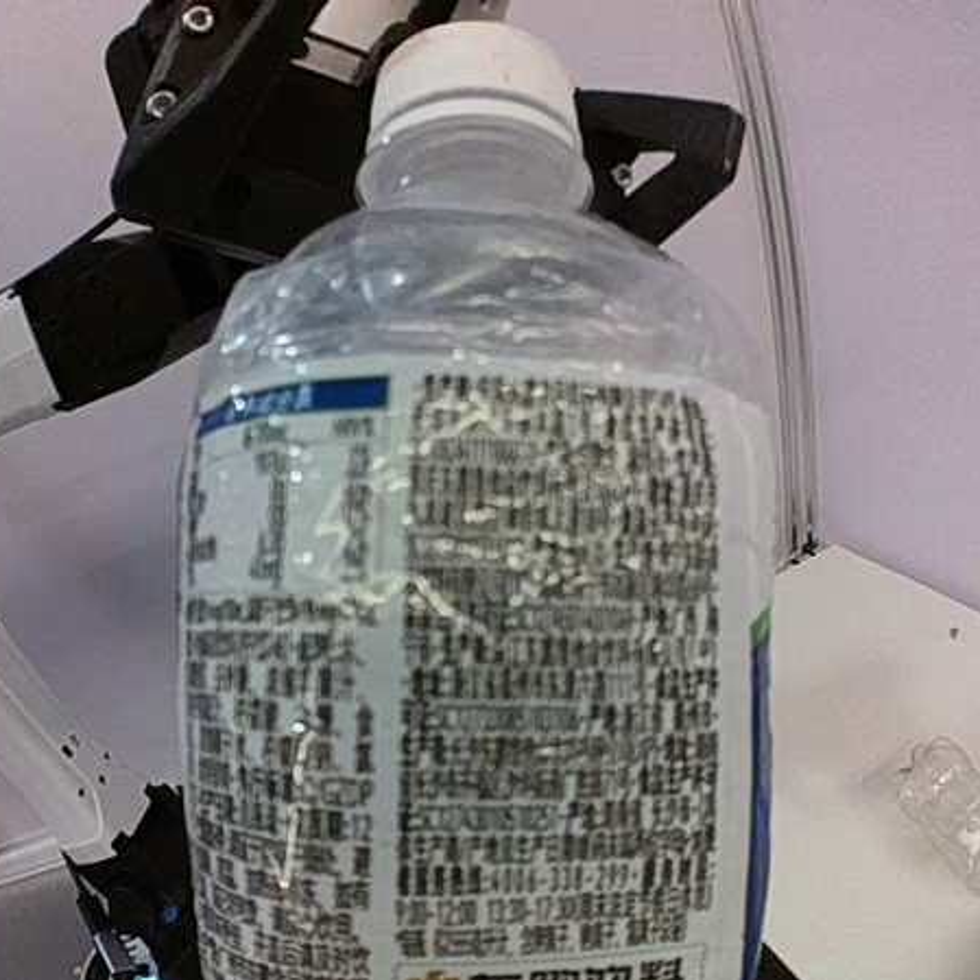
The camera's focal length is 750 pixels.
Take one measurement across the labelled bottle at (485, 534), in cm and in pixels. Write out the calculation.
Real size ≈ 5.0 cm
Endpoints: (182, 534), (771, 534)
Size in the image = 771 − 182 = 589 px
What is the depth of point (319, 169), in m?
0.16
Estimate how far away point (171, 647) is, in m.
0.64
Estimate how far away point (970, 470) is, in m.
0.61
